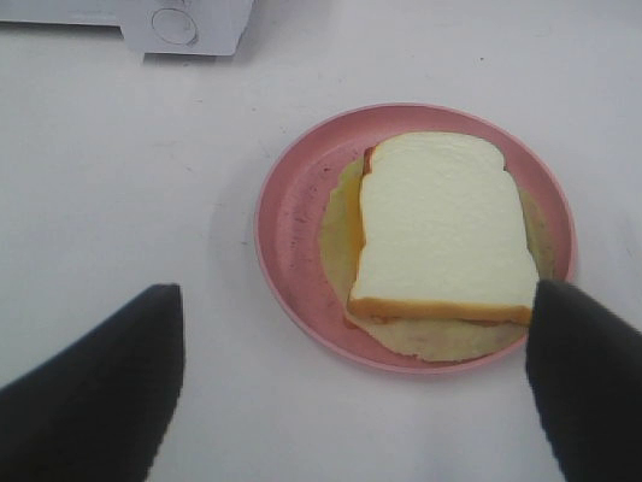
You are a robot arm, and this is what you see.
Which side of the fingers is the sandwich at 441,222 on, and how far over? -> 5.6 cm right
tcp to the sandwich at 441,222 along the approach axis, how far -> Approx. 22.7 cm
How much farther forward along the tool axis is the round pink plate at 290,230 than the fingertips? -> Approx. 27.3 cm
